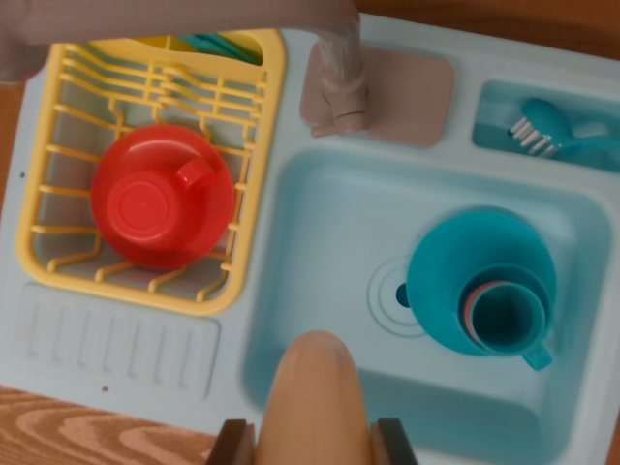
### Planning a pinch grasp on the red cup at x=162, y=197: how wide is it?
Around 98 millimeters.

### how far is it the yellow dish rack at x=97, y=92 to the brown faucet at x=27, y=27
Around 229 millimeters.

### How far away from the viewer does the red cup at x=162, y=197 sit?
Around 375 millimeters.

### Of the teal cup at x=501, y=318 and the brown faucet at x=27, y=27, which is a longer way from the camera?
The teal cup.

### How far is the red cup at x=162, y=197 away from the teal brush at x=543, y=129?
Around 240 millimeters.

